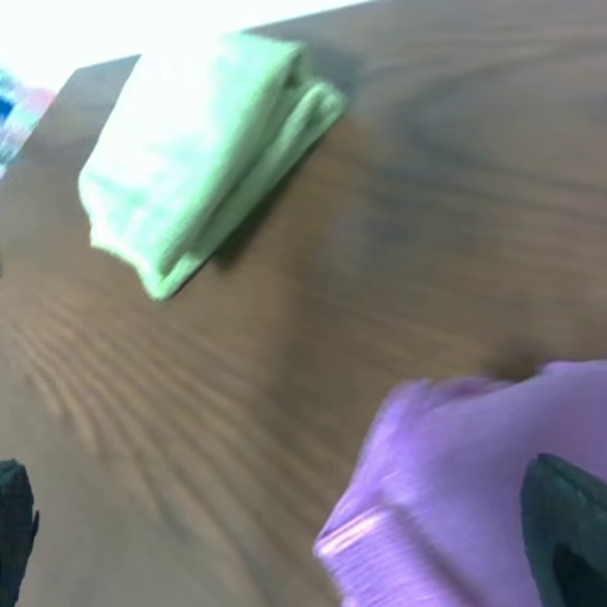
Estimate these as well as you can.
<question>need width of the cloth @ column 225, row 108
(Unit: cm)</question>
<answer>16.6 cm</answer>
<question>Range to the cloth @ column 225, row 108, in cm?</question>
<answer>31.4 cm</answer>
